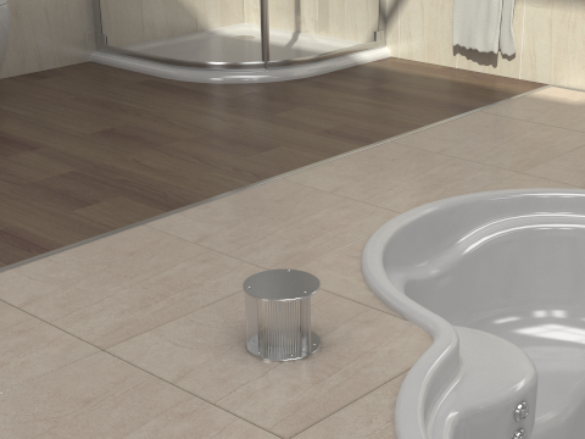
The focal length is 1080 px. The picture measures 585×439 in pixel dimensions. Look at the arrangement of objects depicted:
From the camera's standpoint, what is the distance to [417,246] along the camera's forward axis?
2.79m

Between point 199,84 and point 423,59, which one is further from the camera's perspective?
point 423,59

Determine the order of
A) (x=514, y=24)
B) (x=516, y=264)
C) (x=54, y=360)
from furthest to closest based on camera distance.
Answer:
(x=514, y=24) → (x=516, y=264) → (x=54, y=360)

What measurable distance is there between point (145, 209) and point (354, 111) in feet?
3.79

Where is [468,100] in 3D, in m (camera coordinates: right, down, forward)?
(0.64, -0.43, 3.94)

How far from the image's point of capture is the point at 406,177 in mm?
3117

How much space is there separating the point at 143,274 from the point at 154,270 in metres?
0.04

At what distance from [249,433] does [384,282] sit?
0.65 metres

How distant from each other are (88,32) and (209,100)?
0.90 metres

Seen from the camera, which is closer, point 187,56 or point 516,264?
point 516,264

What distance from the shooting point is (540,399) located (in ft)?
8.81

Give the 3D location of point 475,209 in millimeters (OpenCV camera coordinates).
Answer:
(492, -27, 2888)

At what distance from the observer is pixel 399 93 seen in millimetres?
4058

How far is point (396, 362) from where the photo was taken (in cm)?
205

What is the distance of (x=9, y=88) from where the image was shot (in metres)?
4.21

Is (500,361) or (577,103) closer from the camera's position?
(500,361)

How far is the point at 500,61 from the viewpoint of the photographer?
14.1 feet

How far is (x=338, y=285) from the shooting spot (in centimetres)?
240

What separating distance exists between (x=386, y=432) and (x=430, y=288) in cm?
101

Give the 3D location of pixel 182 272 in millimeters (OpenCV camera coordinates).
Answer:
(-253, 122, 2488)

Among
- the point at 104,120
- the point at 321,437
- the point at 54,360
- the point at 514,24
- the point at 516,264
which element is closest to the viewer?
the point at 321,437

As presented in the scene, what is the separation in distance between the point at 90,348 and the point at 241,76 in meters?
2.25

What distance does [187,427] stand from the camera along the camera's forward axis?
1848 millimetres
